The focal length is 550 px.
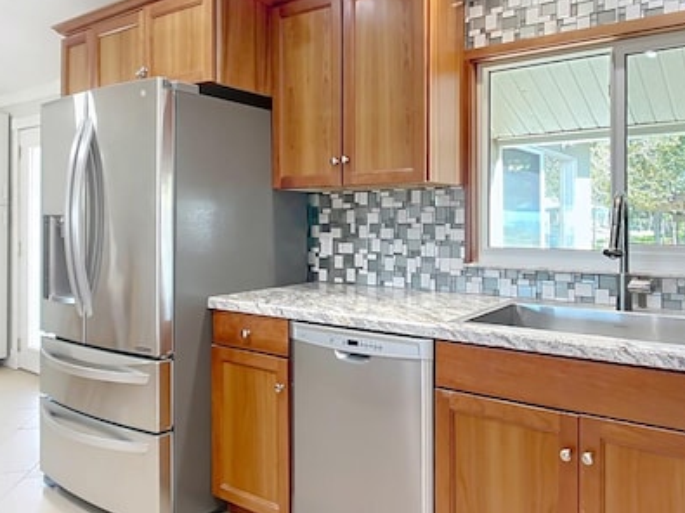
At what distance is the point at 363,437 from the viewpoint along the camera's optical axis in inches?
74.0

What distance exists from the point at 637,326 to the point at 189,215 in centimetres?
171

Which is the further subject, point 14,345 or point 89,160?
point 14,345

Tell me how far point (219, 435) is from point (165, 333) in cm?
49

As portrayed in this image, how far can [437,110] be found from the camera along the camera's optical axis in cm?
207

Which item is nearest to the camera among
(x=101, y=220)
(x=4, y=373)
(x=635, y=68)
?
(x=635, y=68)

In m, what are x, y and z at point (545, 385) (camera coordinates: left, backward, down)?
(-0.56, -1.47, 0.35)

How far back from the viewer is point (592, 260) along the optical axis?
203cm

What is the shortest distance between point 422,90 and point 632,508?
1.49 metres

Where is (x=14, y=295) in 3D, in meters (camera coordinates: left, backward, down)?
(2.68, -4.95, 0.29)

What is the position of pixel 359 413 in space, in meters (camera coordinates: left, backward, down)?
(-0.07, -1.88, 0.51)

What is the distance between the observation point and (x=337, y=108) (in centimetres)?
229

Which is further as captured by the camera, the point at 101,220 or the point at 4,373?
the point at 4,373

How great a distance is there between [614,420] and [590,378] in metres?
0.11

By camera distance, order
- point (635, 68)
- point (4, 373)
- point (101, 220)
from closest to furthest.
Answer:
point (635, 68) → point (101, 220) → point (4, 373)

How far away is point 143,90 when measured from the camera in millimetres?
2168

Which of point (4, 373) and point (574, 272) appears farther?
point (4, 373)

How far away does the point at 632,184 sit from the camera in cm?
195

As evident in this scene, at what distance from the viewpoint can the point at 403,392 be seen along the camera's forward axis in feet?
5.79

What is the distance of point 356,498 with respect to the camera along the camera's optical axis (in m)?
1.92

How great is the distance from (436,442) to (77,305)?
1.62 metres

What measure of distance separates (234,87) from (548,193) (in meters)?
1.40

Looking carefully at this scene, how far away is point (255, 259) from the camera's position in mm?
2511
